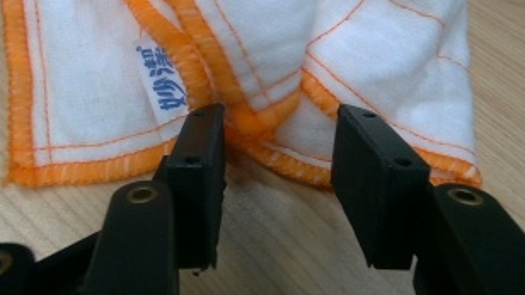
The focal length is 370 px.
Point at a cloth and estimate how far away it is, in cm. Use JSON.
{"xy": [282, 16], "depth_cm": 11.6}
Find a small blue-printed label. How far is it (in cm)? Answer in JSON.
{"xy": [159, 74], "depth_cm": 11.9}
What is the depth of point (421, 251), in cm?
7.0
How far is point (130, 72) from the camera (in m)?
0.12
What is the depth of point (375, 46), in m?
0.12
